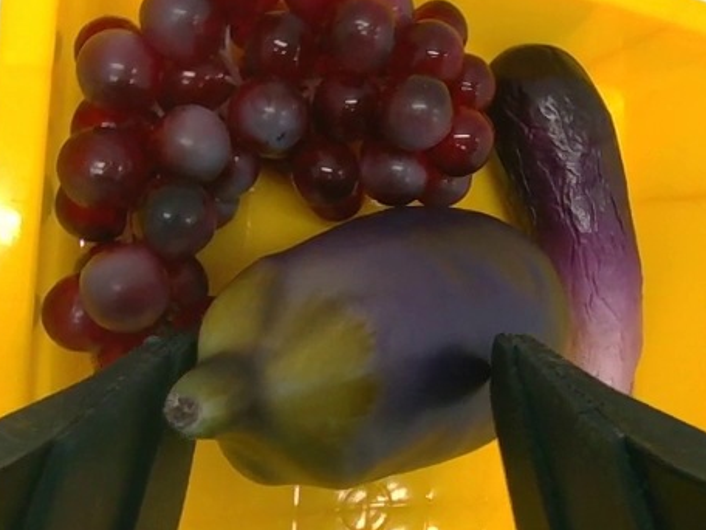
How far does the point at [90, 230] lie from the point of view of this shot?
Close to 17.6 centimetres.
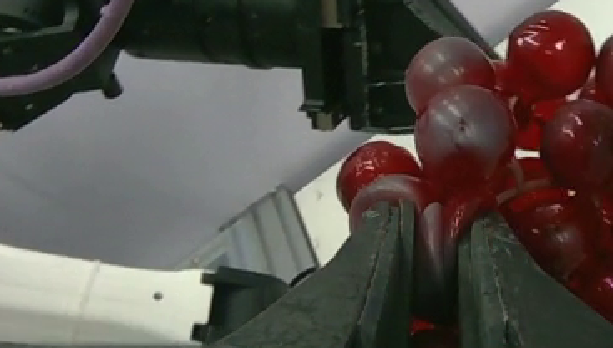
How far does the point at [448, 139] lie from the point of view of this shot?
Close to 13.9 centimetres.
